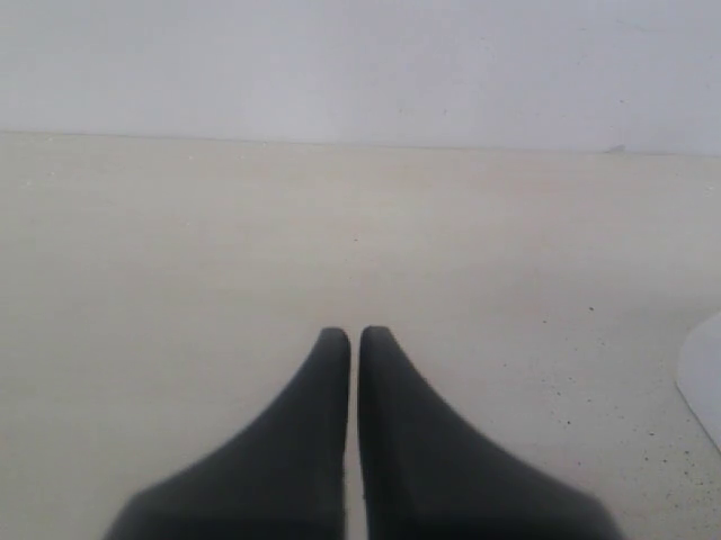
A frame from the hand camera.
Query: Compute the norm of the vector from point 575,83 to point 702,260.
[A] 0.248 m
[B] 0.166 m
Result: A
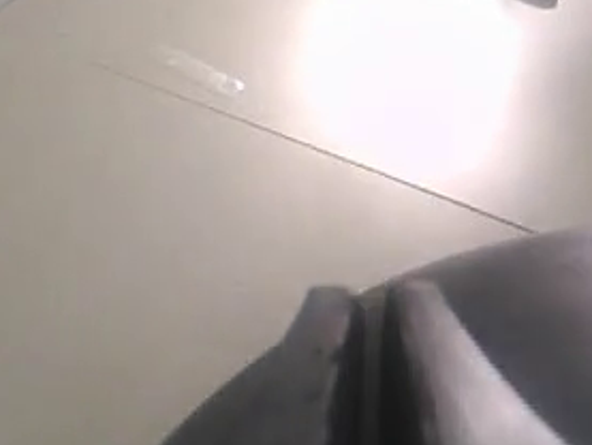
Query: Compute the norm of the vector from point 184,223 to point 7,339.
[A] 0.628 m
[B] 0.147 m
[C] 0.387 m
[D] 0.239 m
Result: B
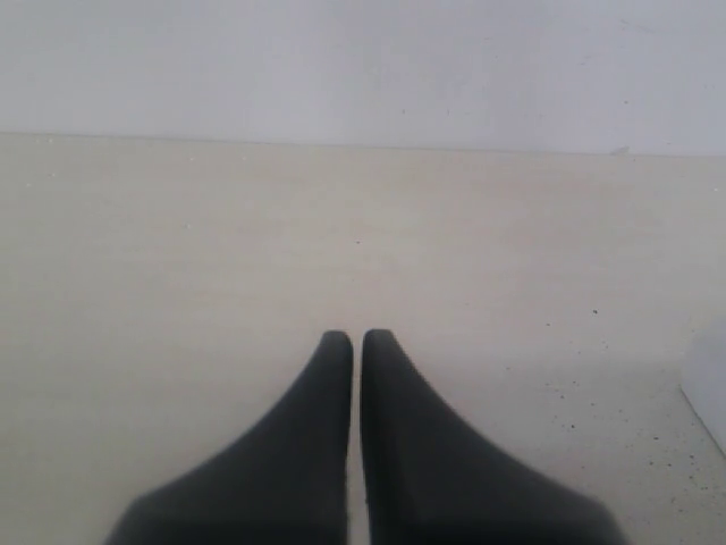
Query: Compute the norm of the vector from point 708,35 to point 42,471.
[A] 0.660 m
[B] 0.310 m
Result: A
